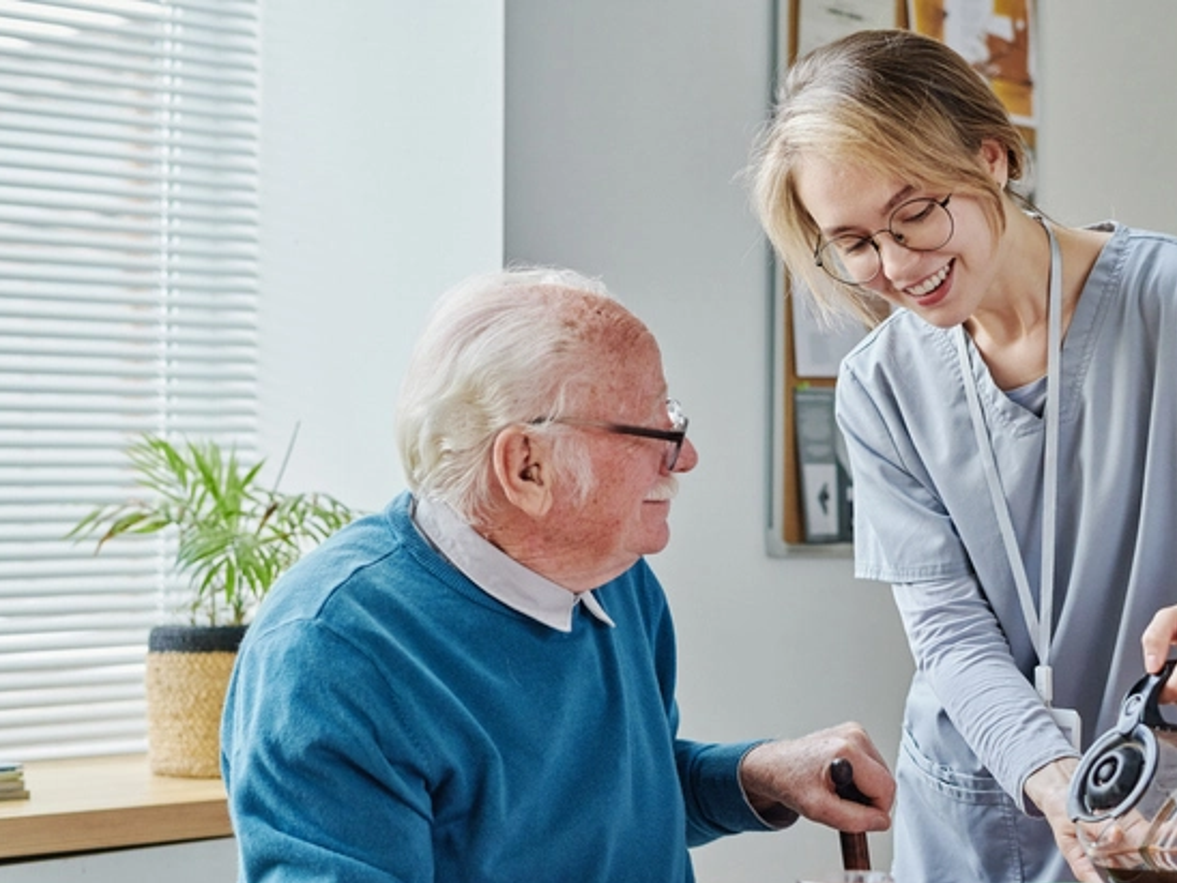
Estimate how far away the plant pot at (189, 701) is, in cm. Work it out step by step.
Edges: (199, 625), (178, 778)
True size ≈ 21.0 cm
Apparent size = sqrt((199 - 178)^2 + (778 - 625)^2) = 154 px
Focal length ≈ 1730 px
Distance from the camera = focal length * true size / apparent size = 1730 * 21.0 / 154 = 235.9 cm
